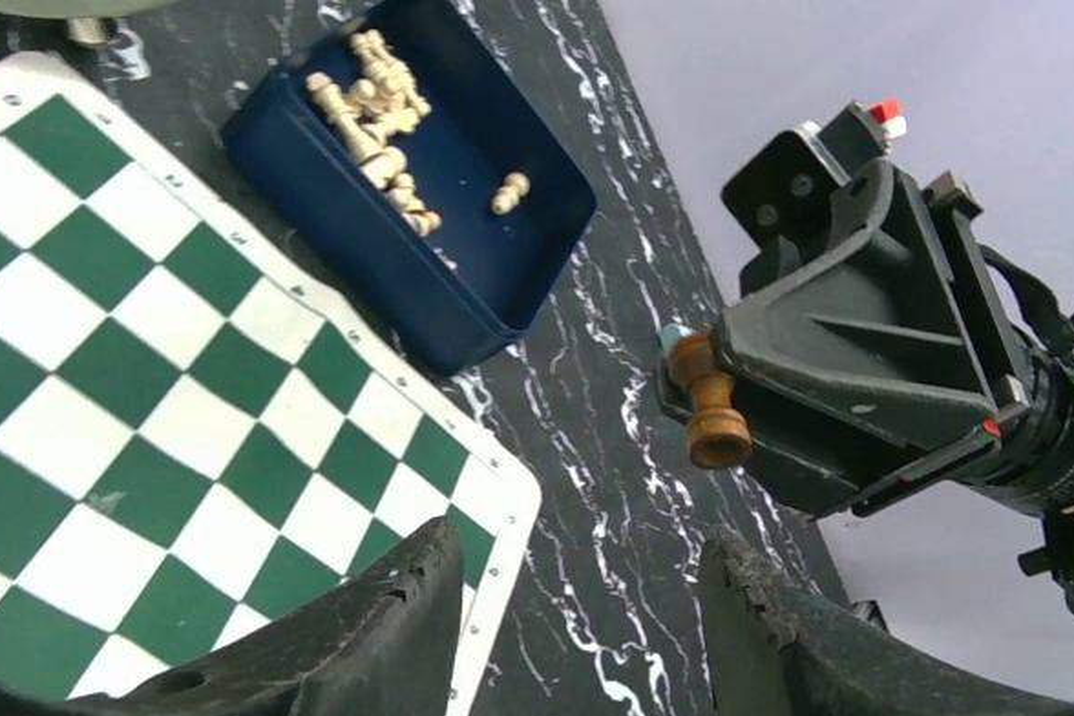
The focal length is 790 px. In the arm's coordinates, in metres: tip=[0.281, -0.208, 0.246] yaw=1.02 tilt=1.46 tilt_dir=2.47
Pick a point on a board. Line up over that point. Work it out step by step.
Board: at (145, 446)
Spot straight below the gripper: (101, 710)
Offset right in the image ≈ -0.014 m, after correcting for the viewing angle (in raw pixels, the point is right of the landing spot)
Offset up in the image ≈ 0.102 m
Image right, in the arm's axes = (cos(yaw), sin(yaw)) = (cos(1.02), sin(1.02)) = (0.523, 0.852)
Image up, in the arm's axes = (-sin(yaw), cos(yaw)) = (-0.852, 0.523)
Move = offset right × image right + offset up × image up = -0.014 × (0.523, 0.852) + 0.102 × (-0.852, 0.523) = (-0.094, 0.041) m
Goal = tip + move = (0.281, -0.208) + (-0.094, 0.041) = (0.187, -0.167) m
Distance to move = √((-0.094)² + 0.041²) = 0.103 m
Lined up before the move (within 0.02 m)? 0.103 ≥ 0.02, so no
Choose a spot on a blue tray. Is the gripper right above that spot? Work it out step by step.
Blue tray: at (461, 309)
Spot straight below the gripper: (101, 710)
Offset right in the image ≈ 0.100 m
Offset up in the image ≈ 0.219 m
Image right, in the arm's axes = (cos(yaw), sin(yaw)) = (cos(1.02), sin(1.02)) = (0.523, 0.852)
Image up, in the arm's axes = (-sin(yaw), cos(yaw)) = (-0.852, 0.523)
Move = offset right × image right + offset up × image up = 0.100 × (0.523, 0.852) + 0.219 × (-0.852, 0.523) = (-0.134, 0.200) m
Goal = tip + move = (0.281, -0.208) + (-0.134, 0.200) = (0.147, -0.008) m
Distance to move = √((-0.134)² + 0.200²) = 0.241 m
Lined up (within 0.02 m)? 0.241 ≥ 0.02, so no
